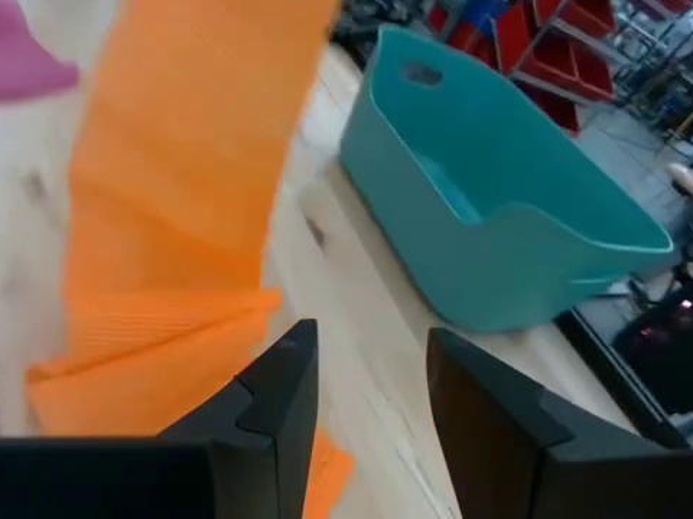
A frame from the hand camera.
What's the depth to pixel (x=640, y=417), in centimetres? -> approx. 38.8 centimetres
Say the depth of pixel (x=0, y=401). Report lengths in centimetres. -> approx. 18.5 centimetres
In this image, which is closer: pixel (x=524, y=361) or pixel (x=498, y=48)? -> pixel (x=524, y=361)
Pixel (x=409, y=222) is how far from the camera, in centimetres? -> approx. 36.8 centimetres
which is deeper pixel (x=608, y=43) or pixel (x=511, y=496) -> pixel (x=608, y=43)
Can you measure pixel (x=524, y=361) to pixel (x=0, y=401), in centimetres? -> approx. 34.5 centimetres
